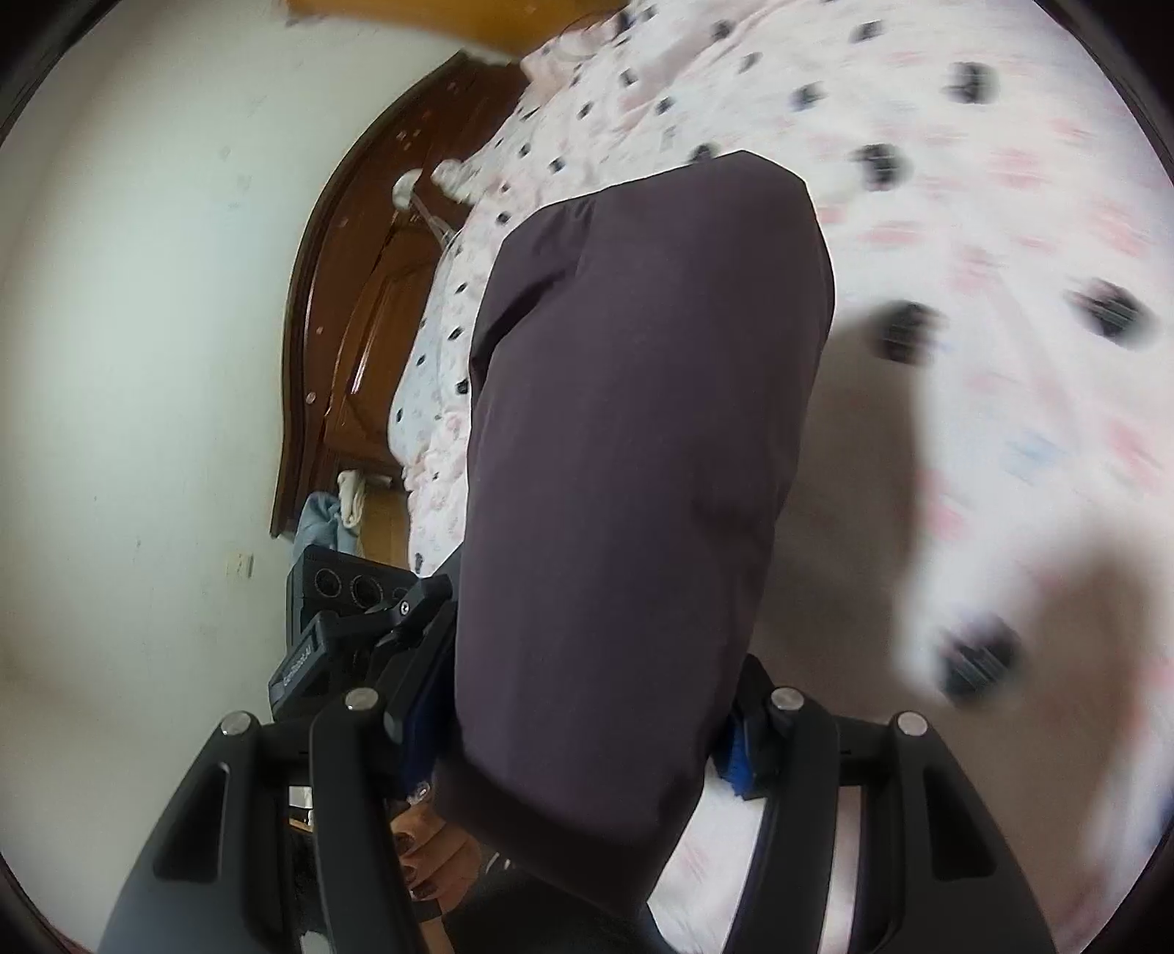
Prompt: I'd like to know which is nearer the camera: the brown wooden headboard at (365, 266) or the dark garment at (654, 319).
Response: The dark garment

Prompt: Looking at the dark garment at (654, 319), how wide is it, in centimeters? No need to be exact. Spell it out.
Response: Six centimetres

